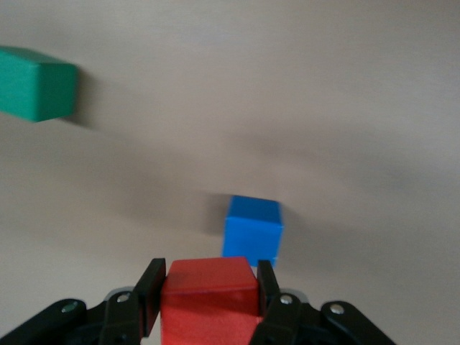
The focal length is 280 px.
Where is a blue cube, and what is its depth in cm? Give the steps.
Position in the image: (252, 228)
Edges: (224, 228), (282, 236)
Apparent size = sqrt((282 - 224)^2 + (236 - 228)^2) = 59 px
Real size: about 5.0 cm
Distance from the camera = focal length * real size / apparent size = 280 * 5.0 / 59 = 23.7 cm
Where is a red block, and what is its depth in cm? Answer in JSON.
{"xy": [210, 298], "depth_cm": 13.2}
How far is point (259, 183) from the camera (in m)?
0.27
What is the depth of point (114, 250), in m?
0.32
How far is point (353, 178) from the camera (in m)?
0.26
